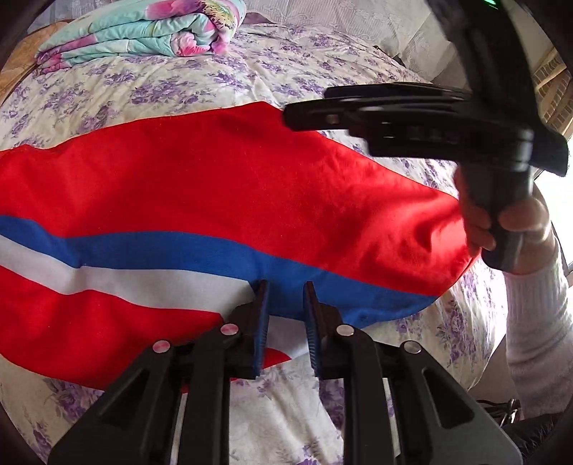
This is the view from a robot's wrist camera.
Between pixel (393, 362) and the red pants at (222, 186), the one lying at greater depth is the red pants at (222, 186).
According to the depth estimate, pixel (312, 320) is 3.5 inches from the camera.
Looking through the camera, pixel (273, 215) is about 5.7 inches away.
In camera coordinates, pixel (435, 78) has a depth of 24.5 inches.
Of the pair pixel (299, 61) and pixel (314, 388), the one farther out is pixel (299, 61).
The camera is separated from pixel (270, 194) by 6.0 inches.
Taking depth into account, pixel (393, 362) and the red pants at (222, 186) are 5.2 inches apart.
